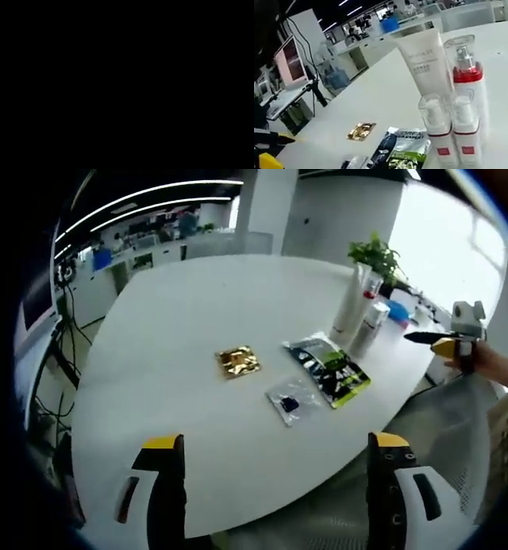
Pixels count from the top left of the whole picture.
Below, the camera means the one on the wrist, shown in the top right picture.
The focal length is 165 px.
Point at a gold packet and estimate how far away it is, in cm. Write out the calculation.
Location: (360, 131)
Edges: (353, 139), (370, 122)
Span in pixels = √((370 − 353)² + (139 − 122)²) = 24 px
True span ≈ 6.3 cm
Depth = focal length × true span ÷ span in pixels = 165 × 6.3 ÷ 24 = 43.3 cm
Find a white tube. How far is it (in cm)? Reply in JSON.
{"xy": [426, 68], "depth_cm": 20.6}
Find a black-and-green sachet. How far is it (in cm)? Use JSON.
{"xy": [397, 166], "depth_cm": 26.6}
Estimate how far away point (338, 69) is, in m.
3.52
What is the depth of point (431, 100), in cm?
18.0
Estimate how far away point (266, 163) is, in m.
0.20
